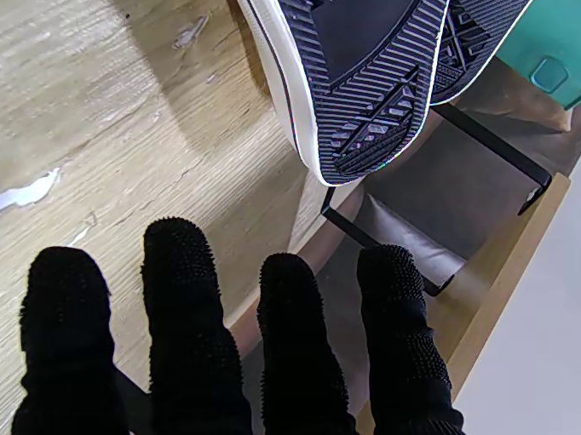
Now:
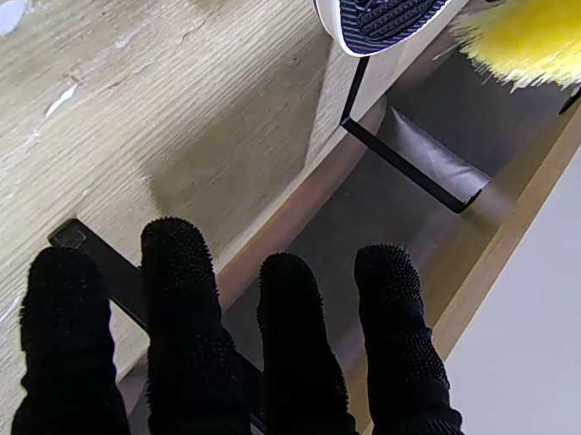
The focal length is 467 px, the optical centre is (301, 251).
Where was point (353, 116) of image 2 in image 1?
[333, 204]
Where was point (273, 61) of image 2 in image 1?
[260, 177]
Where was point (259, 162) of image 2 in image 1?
[245, 256]
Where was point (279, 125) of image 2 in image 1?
[264, 224]
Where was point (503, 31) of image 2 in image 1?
moved
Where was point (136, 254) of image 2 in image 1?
[128, 354]
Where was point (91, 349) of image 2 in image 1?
on the gripper
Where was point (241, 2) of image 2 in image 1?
[233, 139]
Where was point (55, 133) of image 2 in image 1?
hidden
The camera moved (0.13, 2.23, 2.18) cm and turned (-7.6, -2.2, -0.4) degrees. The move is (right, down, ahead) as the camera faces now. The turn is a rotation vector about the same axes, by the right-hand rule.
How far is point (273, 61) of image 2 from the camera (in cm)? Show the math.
Match in image 1: (260, 177)
Lens distortion: small
Without the rotation = (260, 177) rotated by (7.6, 2.2, 0.4) degrees = (278, 112)
Parallax in y = 112 - 61 = 51 px
Pixels from centre = 112 - 251 = -139 px
Depth = (focal length * move down - pixels from centre * move ahead) / parallax = (467 * 2.23 - (-139) * 2.18) / 51 = (1041.41 - (-303.02)) / 51 = 1344.43 / 51 = 26.4 cm
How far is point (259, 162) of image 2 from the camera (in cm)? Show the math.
Match in image 1: (245, 256)
Lens distortion: small
Without the rotation = (245, 256) rotated by (7.6, 2.2, 0.4) degrees = (263, 194)
Parallax in y = 194 - 162 = 32 px
Pixels from centre = 194 - 251 = -57 px
Depth = (focal length * move down - pixels from centre * move ahead) / parallax = (467 * 2.23 - (-57) * 2.18) / 32 = (1041.41 - (-124.26)) / 32 = 1165.67 / 32 = 36.4 cm
